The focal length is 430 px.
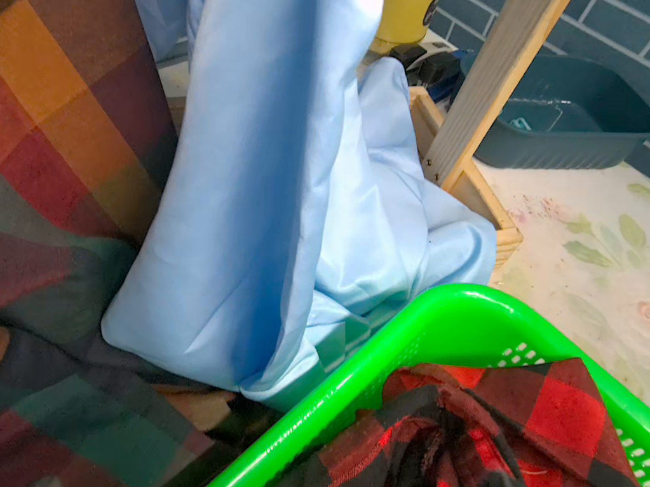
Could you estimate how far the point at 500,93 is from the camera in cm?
41.5

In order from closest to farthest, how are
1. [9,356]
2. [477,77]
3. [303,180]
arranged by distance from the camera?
[303,180], [9,356], [477,77]

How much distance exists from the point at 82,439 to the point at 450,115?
0.43 metres

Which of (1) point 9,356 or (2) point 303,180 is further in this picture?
(1) point 9,356

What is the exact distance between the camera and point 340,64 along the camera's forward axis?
0.345ft

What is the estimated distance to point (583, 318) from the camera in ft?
1.58

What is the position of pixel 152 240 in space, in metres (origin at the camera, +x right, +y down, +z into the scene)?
(-0.077, -0.001, 0.179)

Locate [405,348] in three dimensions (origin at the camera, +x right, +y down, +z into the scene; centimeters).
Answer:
(5.4, 6.9, 31.2)

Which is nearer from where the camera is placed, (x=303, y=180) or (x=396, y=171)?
(x=303, y=180)

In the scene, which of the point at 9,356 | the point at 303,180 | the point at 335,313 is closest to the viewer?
the point at 303,180

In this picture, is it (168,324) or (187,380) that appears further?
(187,380)

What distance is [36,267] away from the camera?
0.563ft

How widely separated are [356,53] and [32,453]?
25.5 centimetres

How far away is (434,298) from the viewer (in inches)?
12.65

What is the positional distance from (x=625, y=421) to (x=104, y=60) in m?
0.38

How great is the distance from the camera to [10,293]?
15.8cm

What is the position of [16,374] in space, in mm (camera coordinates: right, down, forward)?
(-138, 55, 174)

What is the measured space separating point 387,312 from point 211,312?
192 millimetres

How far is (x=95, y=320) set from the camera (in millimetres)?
209

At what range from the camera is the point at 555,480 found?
27.2 cm

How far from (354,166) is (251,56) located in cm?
23.9

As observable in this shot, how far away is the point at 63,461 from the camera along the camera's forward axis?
0.735 ft

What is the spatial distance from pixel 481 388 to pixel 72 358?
0.26m
